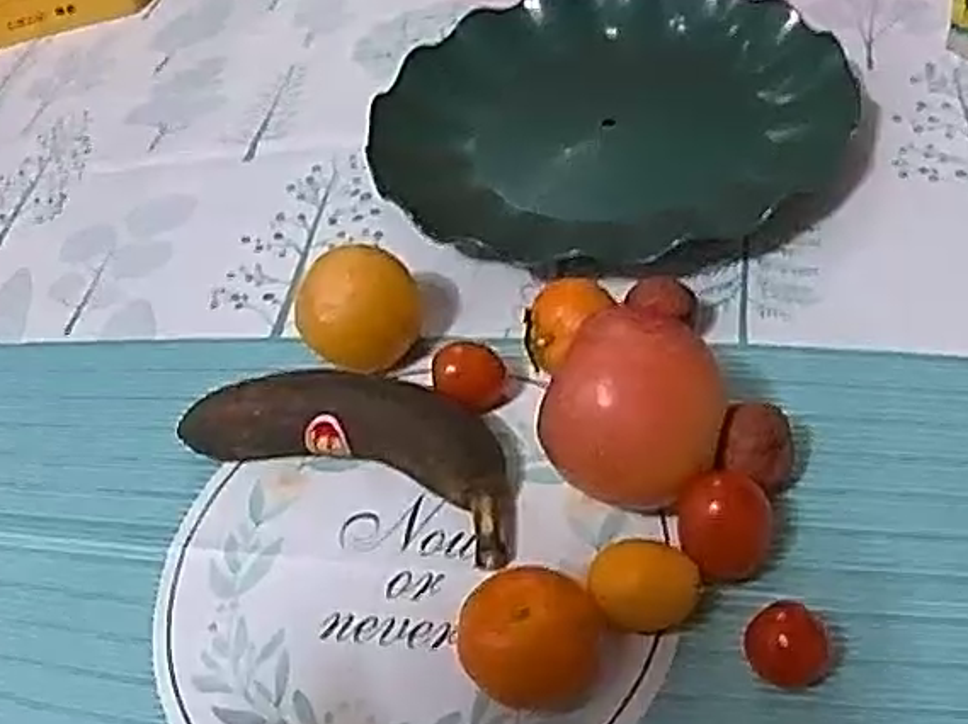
Tell me which of the large pink apple and the dark green scalloped plate is more distant from the lens.
the dark green scalloped plate
depth of the dark overripe banana
roughly 0.384m
Tell me how wide the large pink apple is.
roughly 0.061m
